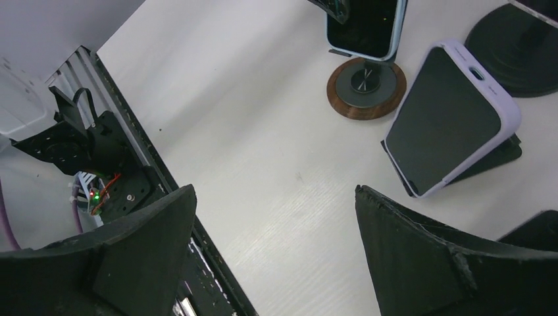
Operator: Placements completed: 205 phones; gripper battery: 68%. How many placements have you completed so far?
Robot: You have completed 205 phone placements so far.
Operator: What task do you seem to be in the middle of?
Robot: Handling phones and their stands
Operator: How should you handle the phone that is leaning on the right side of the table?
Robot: Grip it gently by its side edges and avoid pressing on the screen.
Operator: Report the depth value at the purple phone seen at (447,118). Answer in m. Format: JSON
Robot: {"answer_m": 0.198}
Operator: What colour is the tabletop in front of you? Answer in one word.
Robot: White
